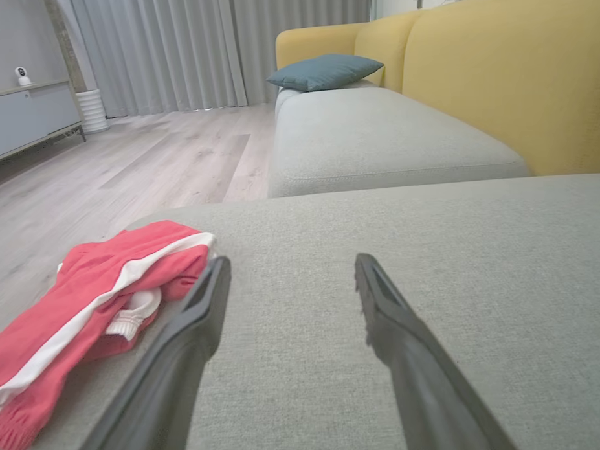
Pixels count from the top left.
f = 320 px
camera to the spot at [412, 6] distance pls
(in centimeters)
214.6 centimeters

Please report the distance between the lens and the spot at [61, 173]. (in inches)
76.6 inches

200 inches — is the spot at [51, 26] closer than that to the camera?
Yes

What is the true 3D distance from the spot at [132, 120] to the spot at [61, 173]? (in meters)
1.712 meters

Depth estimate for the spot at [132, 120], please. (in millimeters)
3419 millimeters

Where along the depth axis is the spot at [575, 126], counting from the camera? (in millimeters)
615 millimeters

